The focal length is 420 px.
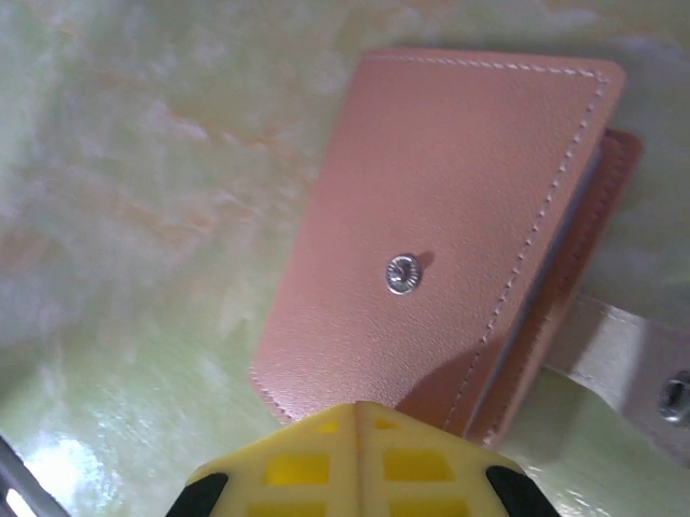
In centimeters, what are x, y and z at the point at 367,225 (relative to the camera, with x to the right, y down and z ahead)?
(0.5, -0.9, 11.4)

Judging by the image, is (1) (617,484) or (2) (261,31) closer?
(1) (617,484)

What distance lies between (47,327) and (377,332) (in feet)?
0.62

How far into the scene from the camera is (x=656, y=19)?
104 millimetres

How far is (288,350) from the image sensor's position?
0.12m

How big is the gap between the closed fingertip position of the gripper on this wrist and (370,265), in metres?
0.04

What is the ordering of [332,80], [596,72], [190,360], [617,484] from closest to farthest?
[596,72]
[617,484]
[332,80]
[190,360]

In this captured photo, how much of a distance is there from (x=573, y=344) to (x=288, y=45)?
13.4cm

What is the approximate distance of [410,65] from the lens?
0.12 meters

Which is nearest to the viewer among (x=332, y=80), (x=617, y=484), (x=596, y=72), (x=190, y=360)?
(x=596, y=72)

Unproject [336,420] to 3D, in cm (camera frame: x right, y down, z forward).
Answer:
(-0.2, 3.2, 8.2)

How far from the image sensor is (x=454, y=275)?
97 millimetres

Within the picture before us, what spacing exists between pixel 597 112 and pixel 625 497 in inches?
3.77

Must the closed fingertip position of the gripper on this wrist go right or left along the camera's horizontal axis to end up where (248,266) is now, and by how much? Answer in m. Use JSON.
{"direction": "left", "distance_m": 0.039}

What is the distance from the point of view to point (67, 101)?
0.20m

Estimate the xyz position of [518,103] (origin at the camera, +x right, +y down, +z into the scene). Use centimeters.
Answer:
(3.9, -3.5, 9.5)

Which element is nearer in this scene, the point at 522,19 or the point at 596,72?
the point at 596,72

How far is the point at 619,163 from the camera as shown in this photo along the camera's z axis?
0.327ft

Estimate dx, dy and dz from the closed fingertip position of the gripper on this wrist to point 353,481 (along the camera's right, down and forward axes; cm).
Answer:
(-0.1, -0.4, -3.2)

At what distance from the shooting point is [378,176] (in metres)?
0.12

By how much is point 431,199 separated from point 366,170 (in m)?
0.02

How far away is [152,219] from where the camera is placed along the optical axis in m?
0.18

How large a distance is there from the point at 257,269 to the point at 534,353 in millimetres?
97

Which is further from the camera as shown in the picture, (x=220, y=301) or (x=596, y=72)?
(x=220, y=301)

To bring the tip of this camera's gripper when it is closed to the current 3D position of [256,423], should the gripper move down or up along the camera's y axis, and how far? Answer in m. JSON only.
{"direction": "down", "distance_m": 0.025}

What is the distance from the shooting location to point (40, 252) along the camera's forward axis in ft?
0.69

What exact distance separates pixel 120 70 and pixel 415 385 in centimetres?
18.7
